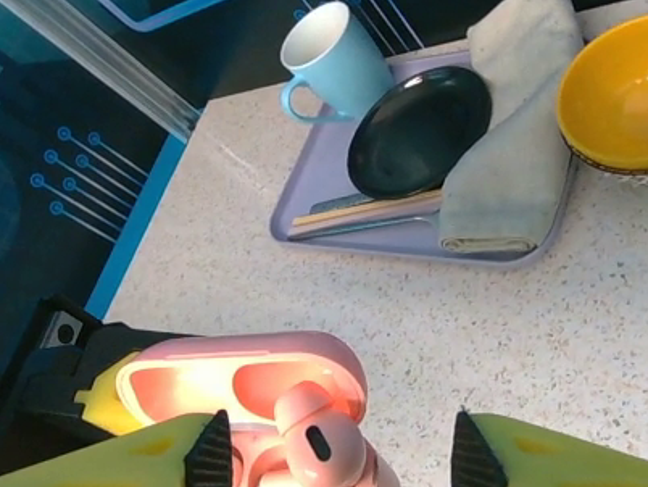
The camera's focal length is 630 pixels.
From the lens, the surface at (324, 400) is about 130mm away.
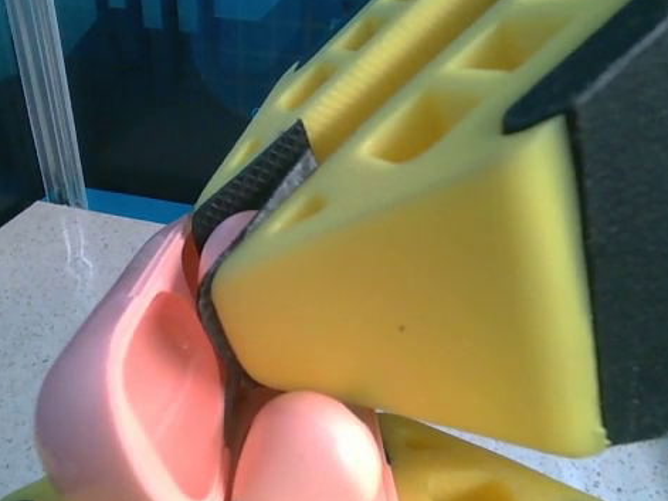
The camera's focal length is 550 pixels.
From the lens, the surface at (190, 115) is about 654mm away.
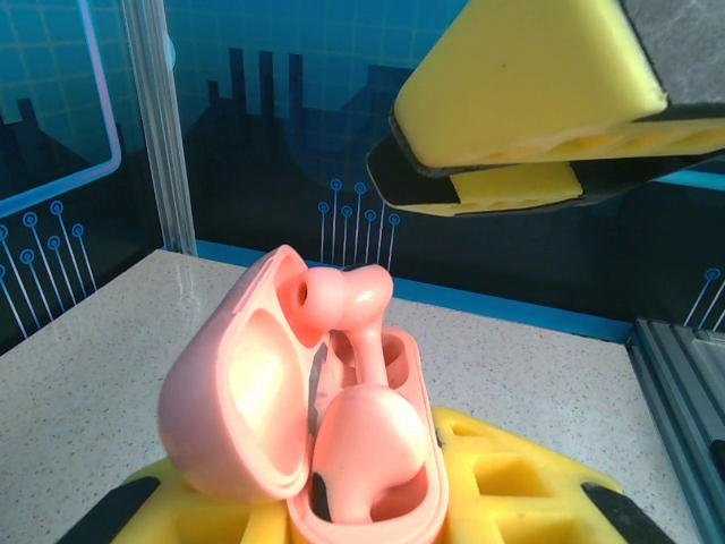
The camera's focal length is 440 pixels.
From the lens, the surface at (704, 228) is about 544mm away.
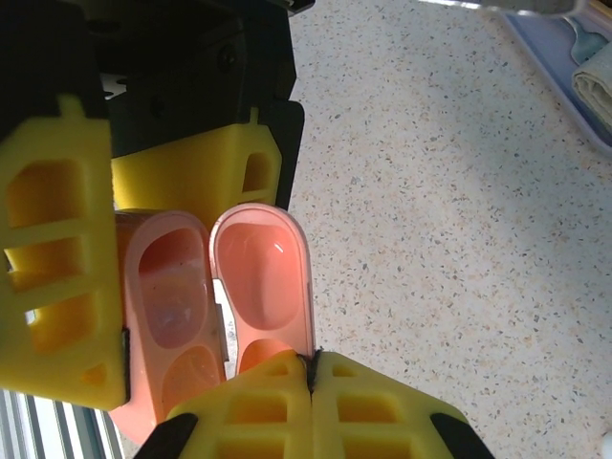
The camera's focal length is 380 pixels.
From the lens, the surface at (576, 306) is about 251mm away.
